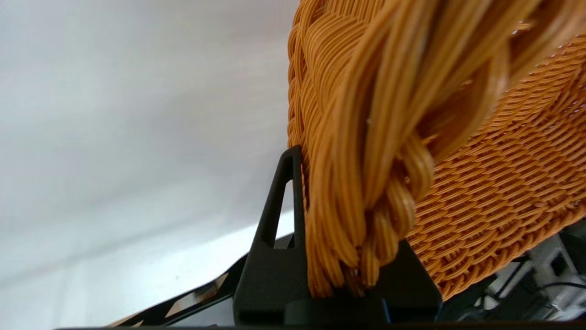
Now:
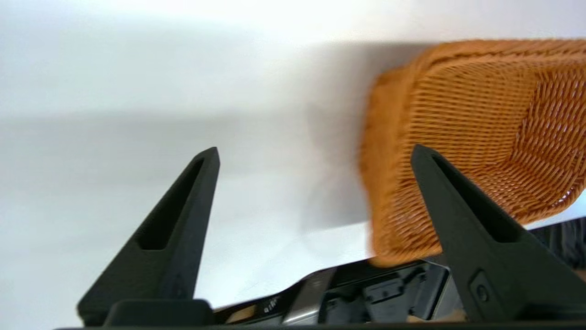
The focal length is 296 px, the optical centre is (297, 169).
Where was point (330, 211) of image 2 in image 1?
[251, 177]
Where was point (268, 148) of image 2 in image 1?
[101, 104]
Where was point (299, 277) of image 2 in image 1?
[235, 261]
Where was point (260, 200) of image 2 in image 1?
[129, 184]
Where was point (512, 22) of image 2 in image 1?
out of view
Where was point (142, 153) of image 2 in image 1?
out of view
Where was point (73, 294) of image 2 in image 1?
out of view
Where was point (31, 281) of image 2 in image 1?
out of view
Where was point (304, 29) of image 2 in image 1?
out of view
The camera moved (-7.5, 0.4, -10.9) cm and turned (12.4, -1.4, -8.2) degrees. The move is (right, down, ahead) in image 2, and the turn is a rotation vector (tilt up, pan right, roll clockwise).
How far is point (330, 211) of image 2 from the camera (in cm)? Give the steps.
Same point in image 1: (251, 177)
Lens distortion: small
With the camera's turn undone = (251, 177) rotated by (-12.4, 1.4, 8.2) degrees = (252, 236)
Shift in x = 252 - 330 = -78 px
Pixels from centre = 252 - 297 = -45 px
Depth = (focal length * move right - pixels from centre * move ahead) / shift = (296 * (-7.5) - (-45) * (-10.9)) / (-78) = (-2220 - 490.5) / (-78) = -2710.5 / (-78) = 34.8 cm
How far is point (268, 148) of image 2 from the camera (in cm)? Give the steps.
Same point in image 1: (101, 104)
Lens distortion: small
With the camera's turn undone = (101, 104) rotated by (-12.4, 1.4, 8.2) degrees = (124, 144)
Shift in x = 124 - 268 = -144 px
Pixels from centre = 124 - 297 = -173 px
Depth = (focal length * move right - pixels from centre * move ahead) / shift = (296 * (-7.5) - (-173) * (-10.9)) / (-144) = (-2220 - 1885.7) / (-144) = -4105.7 / (-144) = 28.5 cm
